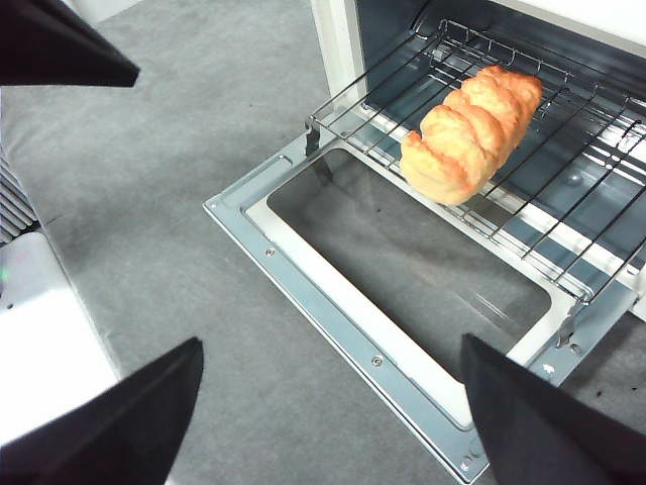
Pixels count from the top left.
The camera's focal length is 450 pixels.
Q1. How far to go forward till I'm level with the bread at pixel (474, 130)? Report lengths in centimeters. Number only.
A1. 18.7

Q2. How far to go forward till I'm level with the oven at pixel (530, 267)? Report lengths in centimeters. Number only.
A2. 18.9

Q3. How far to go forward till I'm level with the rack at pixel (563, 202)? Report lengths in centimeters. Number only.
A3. 23.7

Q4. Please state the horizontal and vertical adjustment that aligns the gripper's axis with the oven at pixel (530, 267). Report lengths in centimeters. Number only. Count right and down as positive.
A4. 14.0, 6.2

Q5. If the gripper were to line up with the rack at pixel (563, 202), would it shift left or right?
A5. right

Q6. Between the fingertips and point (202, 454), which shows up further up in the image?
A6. the fingertips

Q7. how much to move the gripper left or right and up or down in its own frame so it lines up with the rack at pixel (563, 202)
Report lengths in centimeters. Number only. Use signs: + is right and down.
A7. 18.0, 2.8

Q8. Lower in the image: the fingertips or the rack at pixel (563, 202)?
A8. the fingertips

